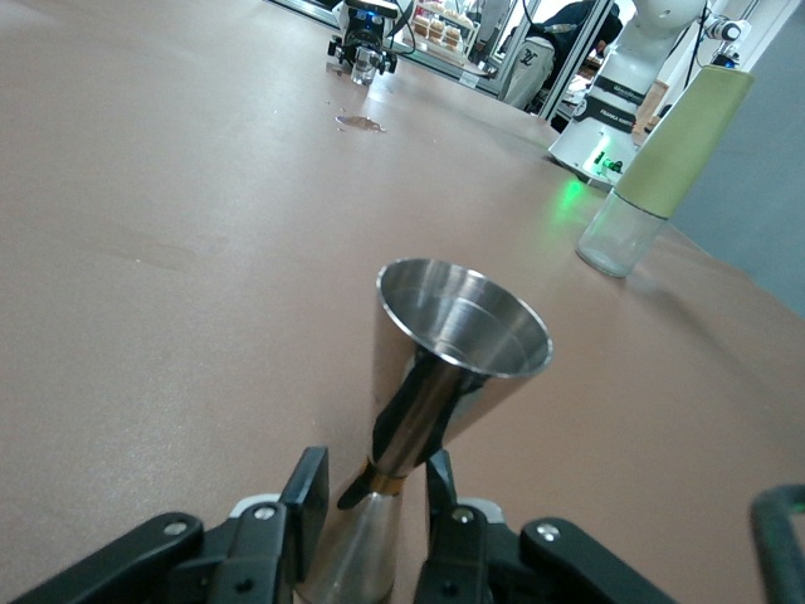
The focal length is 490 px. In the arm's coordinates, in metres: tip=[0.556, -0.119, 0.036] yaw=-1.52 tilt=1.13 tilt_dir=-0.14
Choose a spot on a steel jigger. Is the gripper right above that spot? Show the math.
Steel jigger: at (434, 417)
Spot straight below the gripper: (375, 491)
Gap right in the picture ≈ -0.003 m
Gap up in the picture ≈ -0.020 m, after correcting for the viewing angle (in raw pixels, the point is above the landing spot)
Picture right, in the arm's axes = (cos(yaw), sin(yaw)) = (cos(-1.52), sin(-1.52)) = (0.051, -0.999)
Picture up, in the arm's axes = (-sin(yaw), cos(yaw)) = (0.999, 0.051)
Move = gap right × picture right + gap up × picture up = -0.003 × (0.051, -0.999) + (-0.020) × (0.999, 0.051) = (-0.020, 0.002) m
Goal = tip + move = (0.556, -0.119) + (-0.020, 0.002) = (0.536, -0.117) m
Distance to move = √((-0.020)² + 0.002²) = 0.02010 m
Lined up (within 0.02 m)? 0.02010 ≥ 0.02, so no
